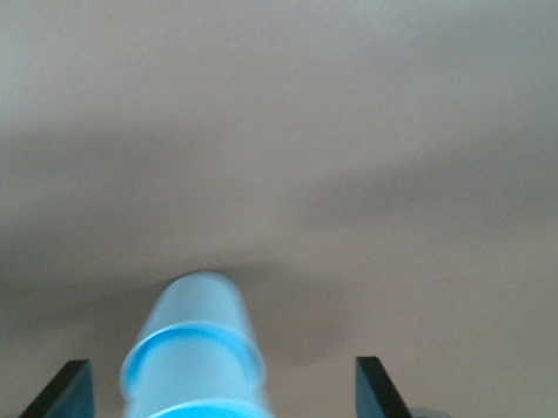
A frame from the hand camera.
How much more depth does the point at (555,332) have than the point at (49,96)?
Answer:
~9.8 centimetres.
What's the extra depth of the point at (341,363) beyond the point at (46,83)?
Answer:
~9.1 centimetres.
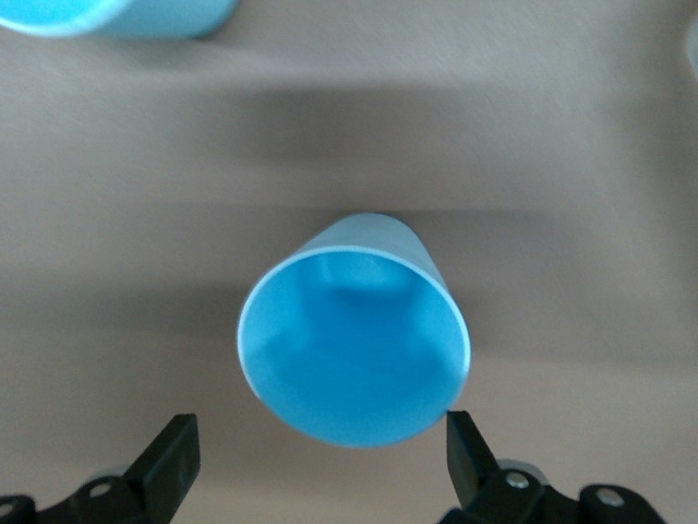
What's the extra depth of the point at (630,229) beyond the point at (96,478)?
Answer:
~8.7 centimetres.
